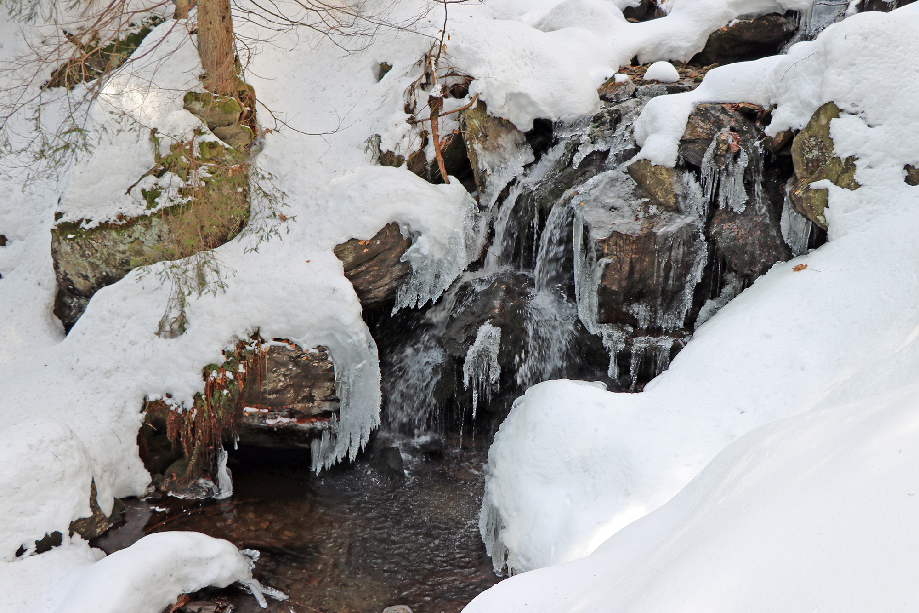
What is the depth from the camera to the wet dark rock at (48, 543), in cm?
373.8
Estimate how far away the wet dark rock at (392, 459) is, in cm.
531.2
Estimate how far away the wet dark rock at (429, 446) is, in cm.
548.8
